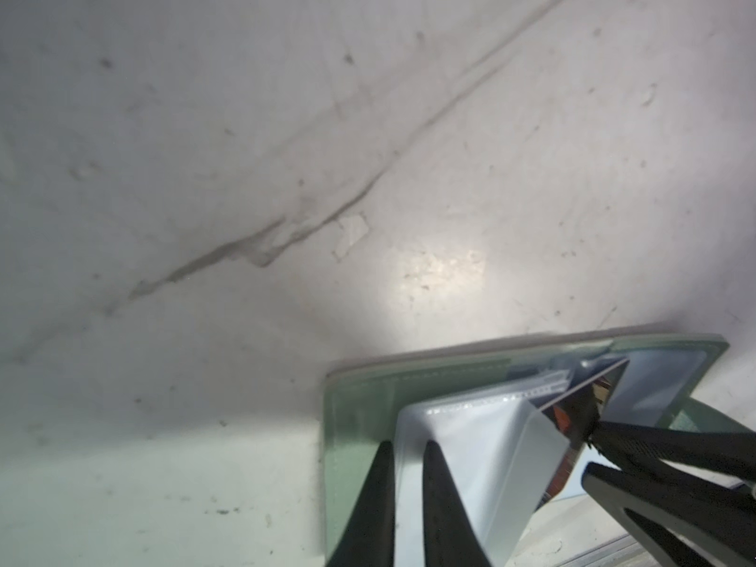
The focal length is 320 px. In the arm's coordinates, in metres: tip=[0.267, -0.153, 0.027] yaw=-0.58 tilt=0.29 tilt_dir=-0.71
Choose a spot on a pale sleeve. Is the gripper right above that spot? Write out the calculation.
Pale sleeve: at (463, 442)
Where the gripper would land: (408, 432)
Error right in the image: about 0.020 m
Error up in the image: about -0.013 m
Image right, in the arm's axes = (cos(yaw), sin(yaw)) = (cos(-0.58), sin(-0.58)) = (0.836, -0.548)
Image up, in the arm's axes = (-sin(yaw), cos(yaw)) = (0.548, 0.836)
Move = error right * image right + error up * image up = 0.020 * (0.836, -0.548) + (-0.013) * (0.548, 0.836) = (0.010, -0.022) m
Goal = tip + move = (0.267, -0.153) + (0.010, -0.022) = (0.277, -0.175) m
Length of the move = sqrt(0.010^2 + (-0.022)^2) = 0.024 m
Lined up (within 0.02 m)? 0.024 >= 0.02, so no
